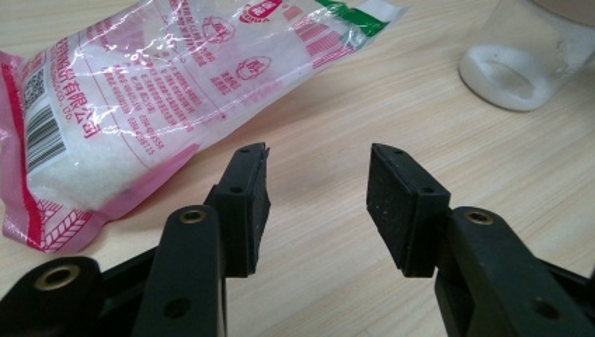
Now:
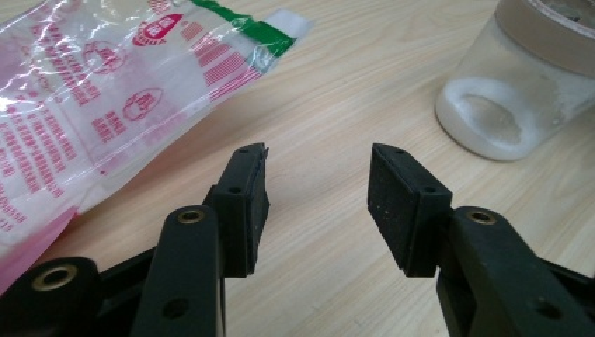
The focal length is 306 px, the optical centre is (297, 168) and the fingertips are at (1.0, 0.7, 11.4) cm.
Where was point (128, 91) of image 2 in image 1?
[238, 58]
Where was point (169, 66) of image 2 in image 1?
[273, 40]
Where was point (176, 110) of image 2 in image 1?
[284, 73]
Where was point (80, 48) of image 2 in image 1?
[201, 21]
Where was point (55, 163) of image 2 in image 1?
[186, 107]
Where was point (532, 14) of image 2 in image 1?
out of view
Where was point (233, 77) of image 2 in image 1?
[332, 51]
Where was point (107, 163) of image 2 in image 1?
[228, 109]
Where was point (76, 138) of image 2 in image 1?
[199, 90]
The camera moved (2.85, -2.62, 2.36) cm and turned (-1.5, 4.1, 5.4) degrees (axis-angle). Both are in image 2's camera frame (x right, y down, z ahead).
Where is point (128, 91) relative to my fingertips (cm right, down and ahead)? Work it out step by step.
In image 1: (238, 58)
Lens distortion: small
With the camera's turn undone = (238, 58) rotated by (1.5, -4.1, -5.4) degrees = (203, 54)
Shift in x = 203 - 128 = 75 px
Pixels from centre = 203 - 297 = -94 px
Depth = (focal length × move right - pixels from centre × move ahead) / shift = (306 × 2.85 - (-94) × 2.36) / 75 = (872.1 - (-221.84)) / 75 = 1093.94 / 75 = 14.6 cm
Right of the camera = (x - centre x) × depth / focal length = (128 - 297) × 14.6 / 306 = -8.1 cm
Down from the camera = (y - centre y) × depth / focal length = (91 - 168) × 14.6 / 306 = -3.7 cm
From the fingertips = (right, down, depth) - fingertips = (-8.1, -3.7, 14.6) - (1.0, 0.7, 11.4) = (-9.1, -4.4, 3.2) cm
Would the fingertips close on that exact spot? no
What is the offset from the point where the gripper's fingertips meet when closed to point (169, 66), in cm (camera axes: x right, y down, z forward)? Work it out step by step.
In image 1: (273, 40)
Lens distortion: small
With the camera's turn undone = (273, 40) rotated by (1.5, -4.1, -5.4) degrees = (238, 33)
Shift in x = 238 - 169 = 69 px
Pixels from centre = 238 - 297 = -59 px
Depth = (focal length × move right - pixels from centre × move ahead) / shift = (306 × 2.85 - (-59) × 2.36) / 69 = (872.1 - (-139.24)) / 69 = 1011.34 / 69 = 14.7 cm
Right of the camera = (x - centre x) × depth / focal length = (169 - 297) × 14.7 / 306 = -6.1 cm
Down from the camera = (y - centre y) × depth / focal length = (66 - 168) × 14.7 / 306 = -4.9 cm
From the fingertips = (right, down, depth) - fingertips = (-6.1, -4.9, 14.7) - (1.0, 0.7, 11.4) = (-7.1, -5.6, 3.3) cm
Would the fingertips close on that exact spot? no
